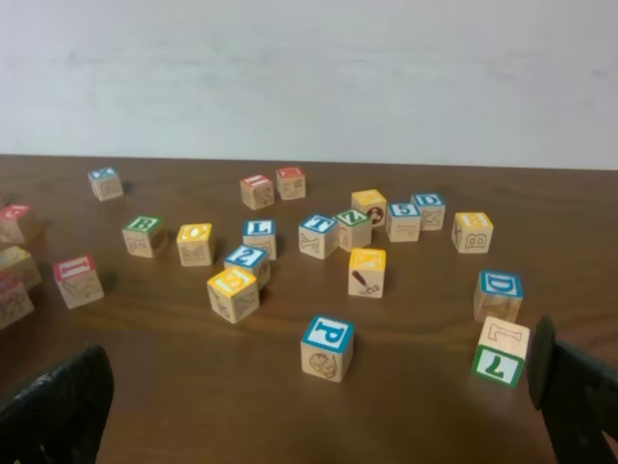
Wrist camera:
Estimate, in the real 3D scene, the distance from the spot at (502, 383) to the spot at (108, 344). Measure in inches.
11.5 inches
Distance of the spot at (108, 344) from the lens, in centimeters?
32.4 centimeters
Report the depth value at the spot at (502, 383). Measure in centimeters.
28.4 centimeters
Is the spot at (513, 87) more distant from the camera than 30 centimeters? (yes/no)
yes
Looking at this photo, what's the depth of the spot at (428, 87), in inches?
21.7 inches
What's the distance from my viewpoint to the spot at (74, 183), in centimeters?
57.8 centimeters
